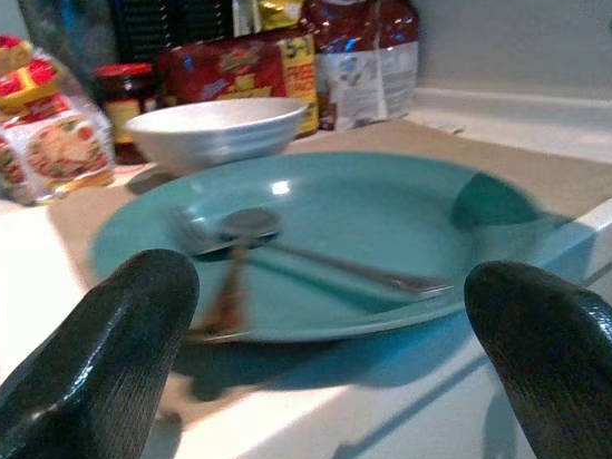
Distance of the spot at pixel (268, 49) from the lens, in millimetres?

517 mm

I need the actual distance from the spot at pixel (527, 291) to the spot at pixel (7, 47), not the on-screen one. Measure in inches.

18.5 in

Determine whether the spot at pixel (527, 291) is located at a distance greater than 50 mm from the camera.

Yes

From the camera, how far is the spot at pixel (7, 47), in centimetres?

39.6 cm

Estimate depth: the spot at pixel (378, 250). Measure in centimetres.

25.8 cm

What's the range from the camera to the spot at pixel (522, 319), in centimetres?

8.2 cm

